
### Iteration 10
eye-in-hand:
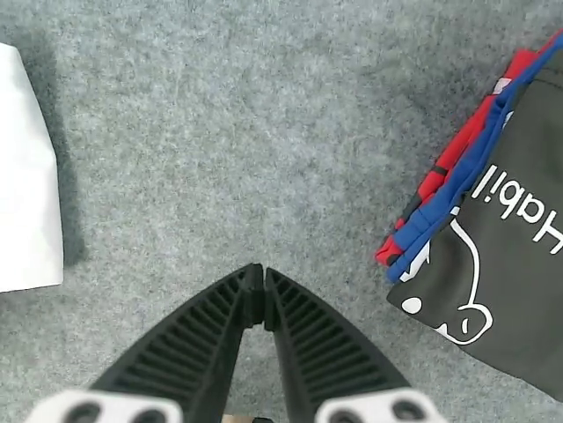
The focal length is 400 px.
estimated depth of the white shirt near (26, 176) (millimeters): 243
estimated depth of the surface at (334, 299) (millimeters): 270
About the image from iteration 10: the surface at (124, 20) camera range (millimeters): 236

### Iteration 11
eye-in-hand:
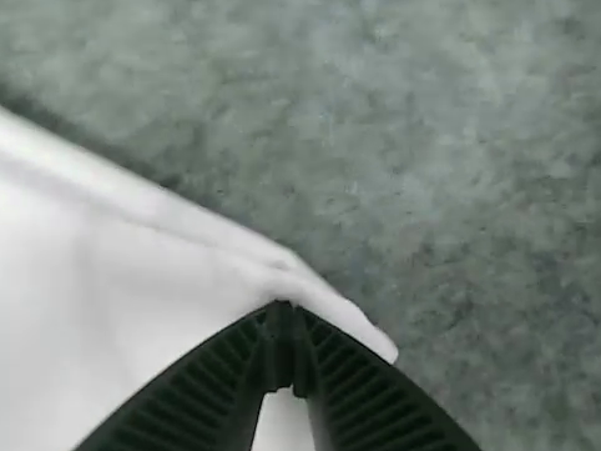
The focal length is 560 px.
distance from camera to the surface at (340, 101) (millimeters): 119
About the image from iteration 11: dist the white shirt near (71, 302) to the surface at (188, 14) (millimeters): 65
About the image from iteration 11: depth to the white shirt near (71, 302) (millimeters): 123
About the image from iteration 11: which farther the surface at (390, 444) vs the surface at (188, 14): surface at (188, 14)
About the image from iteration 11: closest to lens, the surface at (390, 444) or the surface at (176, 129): surface at (390, 444)
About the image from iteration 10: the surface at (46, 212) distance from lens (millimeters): 249
